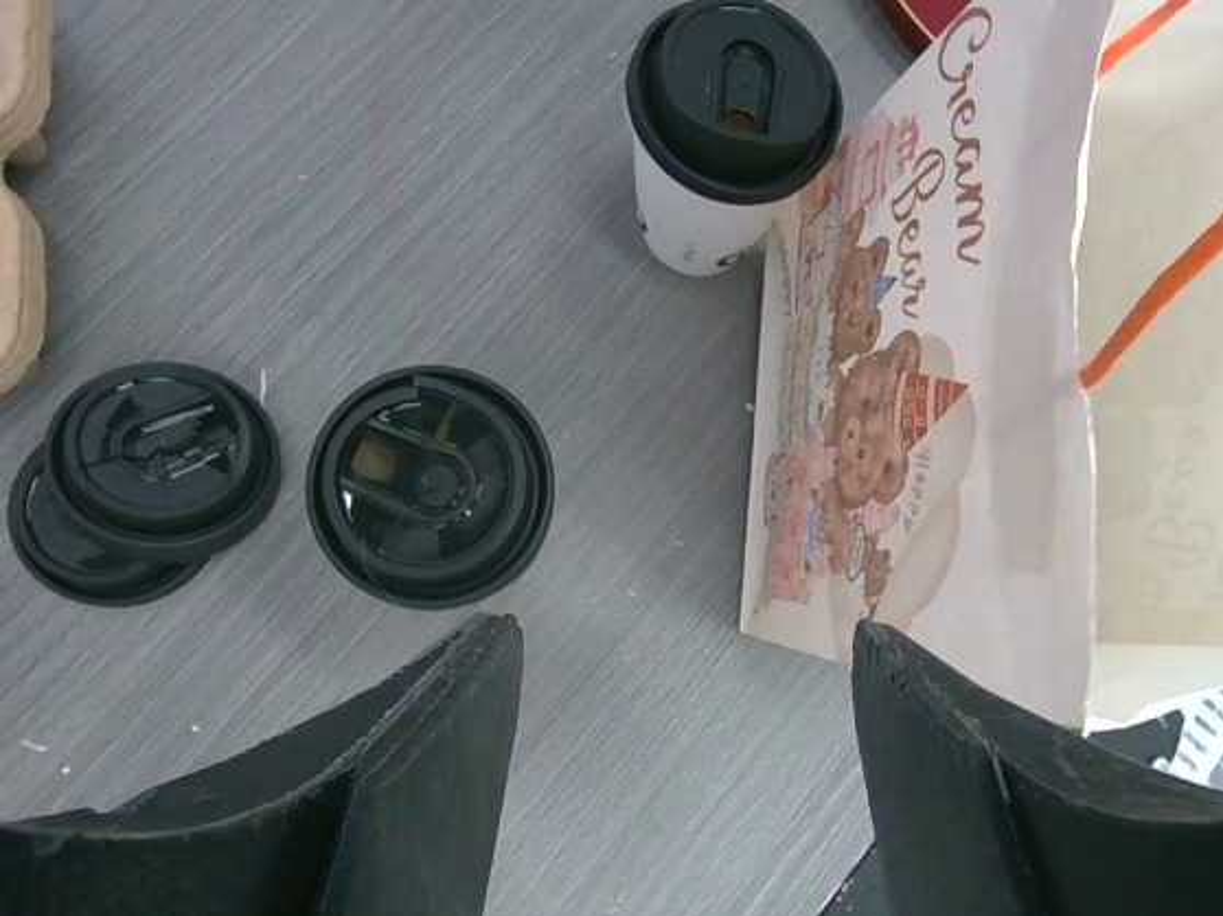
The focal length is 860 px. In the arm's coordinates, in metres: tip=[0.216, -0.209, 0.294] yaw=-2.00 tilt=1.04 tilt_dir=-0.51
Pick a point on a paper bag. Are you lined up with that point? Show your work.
Paper bag: pixel (923, 470)
Where the gripper would land if lowered straight down: (614, 655)
Gap right in the image ≈ 0.081 m
Gap up in the image ≈ 0.051 m
Image right, in the arm's axes = (cos(yaw), sin(yaw)) = (cos(-2.00), sin(-2.00)) = (-0.416, -0.909)
Image up, in the arm's axes = (-sin(yaw), cos(yaw)) = (0.909, -0.416)
Move = gap right · image right + gap up · image up = 0.081 · (-0.416, -0.909) + 0.051 · (0.909, -0.416) = (0.013, -0.095) m
Goal = tip + move = (0.216, -0.209) + (0.013, -0.095) = (0.229, -0.304) m
Distance to move = √(0.013² + (-0.095)²) = 0.096 m
Lined up (within 0.02 m)? 0.096 ≥ 0.02, so no
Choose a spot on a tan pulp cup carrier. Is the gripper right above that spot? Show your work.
Tan pulp cup carrier: pixel (23, 318)
Where the gripper would land if lowered straight down: (614, 655)
Gap right in the image ≈ -0.250 m
Gap up in the image ≈ 0.137 m
Image right, in the arm's axes = (cos(yaw), sin(yaw)) = (cos(-2.00), sin(-2.00)) = (-0.416, -0.909)
Image up, in the arm's axes = (-sin(yaw), cos(yaw)) = (0.909, -0.416)
Move = gap right · image right + gap up · image up = -0.250 · (-0.416, -0.909) + 0.137 · (0.909, -0.416) = (0.229, 0.170) m
Goal = tip + move = (0.216, -0.209) + (0.229, 0.170) = (0.445, -0.039) m
Distance to move = √(0.229² + 0.170²) = 0.285 m
Lined up (within 0.02 m)? 0.285 ≥ 0.02, so no
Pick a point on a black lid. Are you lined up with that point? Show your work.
Black lid: pixel (733, 86)
Where the gripper would land if lowered straight down: (614, 655)
Gap right in the image ≈ 0.038 m
Gap up in the image ≈ 0.218 m
Image right, in the arm's axes = (cos(yaw), sin(yaw)) = (cos(-2.00), sin(-2.00)) = (-0.416, -0.909)
Image up, in the arm's axes = (-sin(yaw), cos(yaw)) = (0.909, -0.416)
Move = gap right · image right + gap up · image up = 0.038 · (-0.416, -0.909) + 0.218 · (0.909, -0.416) = (0.182, -0.125) m
Goal = tip + move = (0.216, -0.209) + (0.182, -0.125) = (0.398, -0.334) m
Distance to move = √(0.182² + (-0.125)²) = 0.221 m
Lined up (within 0.02 m)? 0.221 ≥ 0.02, so no
